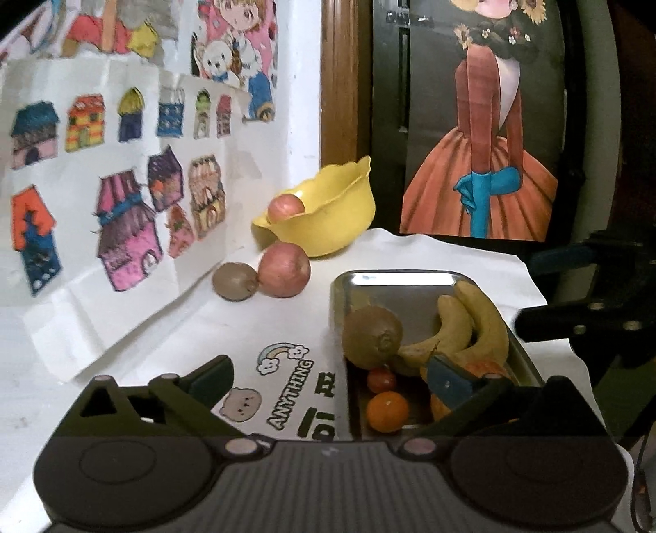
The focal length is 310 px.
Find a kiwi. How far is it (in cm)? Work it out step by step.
Pixel: (235, 281)
Opposite edges: (235, 262), (235, 301)
Size in the image = 301 - 262 = 39 px
True size: about 5.1 cm
Depth = focal length * true size / size in the image = 310 * 5.1 / 39 = 40.5 cm
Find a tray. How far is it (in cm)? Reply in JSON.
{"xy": [394, 278], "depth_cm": 43.8}
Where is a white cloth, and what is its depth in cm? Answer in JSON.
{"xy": [254, 328], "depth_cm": 33.8}
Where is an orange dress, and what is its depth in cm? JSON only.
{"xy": [488, 164], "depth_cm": 80.6}
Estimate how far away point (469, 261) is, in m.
0.524
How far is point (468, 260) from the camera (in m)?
0.529
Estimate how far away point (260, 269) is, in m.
0.379
